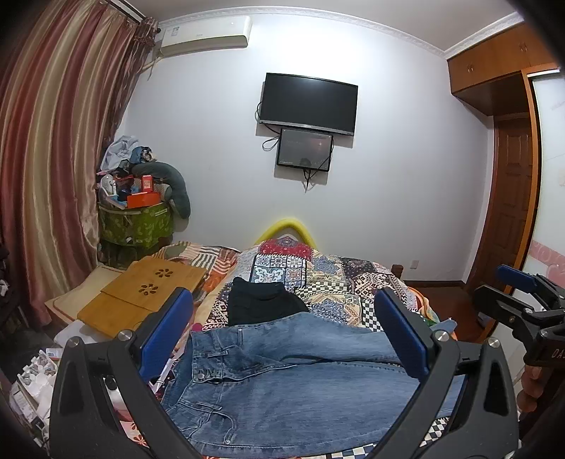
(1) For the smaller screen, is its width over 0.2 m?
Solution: yes
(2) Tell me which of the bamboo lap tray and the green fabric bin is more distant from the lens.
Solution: the green fabric bin
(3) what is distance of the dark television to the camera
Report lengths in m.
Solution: approximately 1.42 m
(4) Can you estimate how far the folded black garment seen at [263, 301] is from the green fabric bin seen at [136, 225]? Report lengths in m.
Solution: approximately 1.18 m
